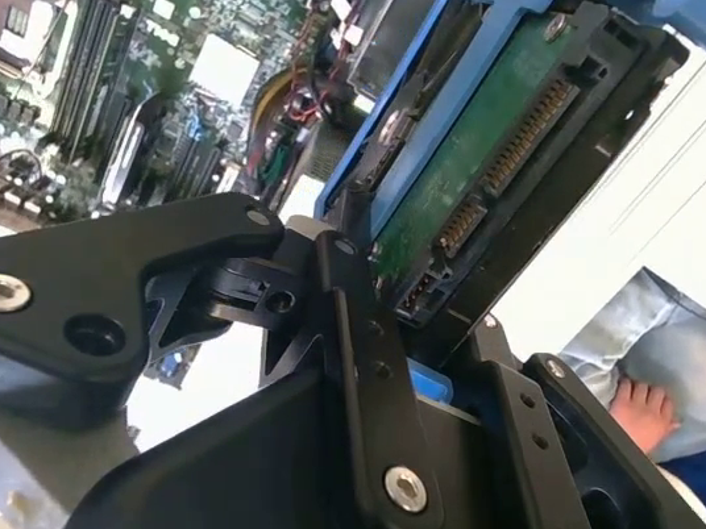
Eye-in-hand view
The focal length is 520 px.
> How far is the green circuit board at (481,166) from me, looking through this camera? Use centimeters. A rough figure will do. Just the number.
11
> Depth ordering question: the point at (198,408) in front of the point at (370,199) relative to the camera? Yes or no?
No.
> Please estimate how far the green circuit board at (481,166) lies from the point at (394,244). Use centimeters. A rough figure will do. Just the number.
3
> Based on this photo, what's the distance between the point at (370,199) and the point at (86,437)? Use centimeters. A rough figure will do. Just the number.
10
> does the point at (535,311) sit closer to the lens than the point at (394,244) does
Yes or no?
No.
